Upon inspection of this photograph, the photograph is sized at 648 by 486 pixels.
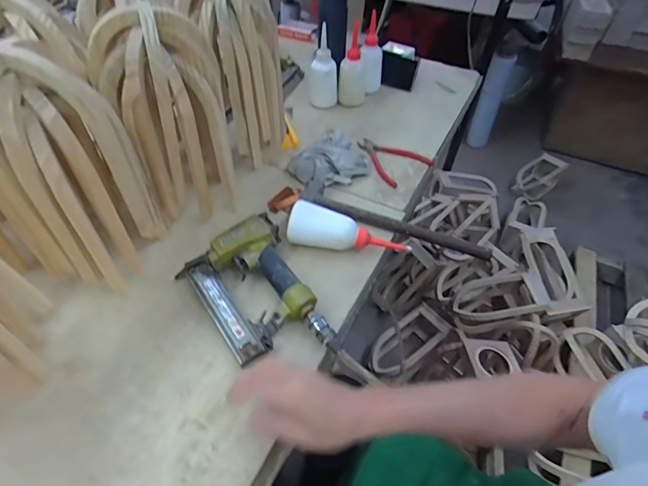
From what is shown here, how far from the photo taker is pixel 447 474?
448 millimetres

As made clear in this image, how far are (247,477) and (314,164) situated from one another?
0.486 meters

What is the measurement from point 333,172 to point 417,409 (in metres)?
0.437

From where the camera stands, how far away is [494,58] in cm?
164.1

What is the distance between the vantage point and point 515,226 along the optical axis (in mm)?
1439

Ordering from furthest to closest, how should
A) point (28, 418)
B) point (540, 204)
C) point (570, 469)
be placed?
point (540, 204) → point (28, 418) → point (570, 469)

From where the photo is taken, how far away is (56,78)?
384mm

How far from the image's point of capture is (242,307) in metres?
0.540

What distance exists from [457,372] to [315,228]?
81.3cm

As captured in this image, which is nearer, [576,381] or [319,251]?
[576,381]

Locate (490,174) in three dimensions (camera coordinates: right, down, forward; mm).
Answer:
(780, -323, 1850)

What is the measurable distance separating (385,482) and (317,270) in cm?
28.0

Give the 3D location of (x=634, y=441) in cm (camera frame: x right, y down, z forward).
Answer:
(22.2, 14.2, 28.2)

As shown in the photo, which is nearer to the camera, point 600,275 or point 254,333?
point 254,333

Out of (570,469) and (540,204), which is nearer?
(570,469)

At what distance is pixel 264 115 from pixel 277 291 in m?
0.318

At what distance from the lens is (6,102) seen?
0.366 meters

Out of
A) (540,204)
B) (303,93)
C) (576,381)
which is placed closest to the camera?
(576,381)

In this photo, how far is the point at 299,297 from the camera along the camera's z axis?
0.494 meters

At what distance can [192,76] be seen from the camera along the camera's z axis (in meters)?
0.509

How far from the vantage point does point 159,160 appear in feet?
1.765

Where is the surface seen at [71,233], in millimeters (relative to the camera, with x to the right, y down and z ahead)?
(-290, -11, 454)

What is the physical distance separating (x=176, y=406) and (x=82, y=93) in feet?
1.141
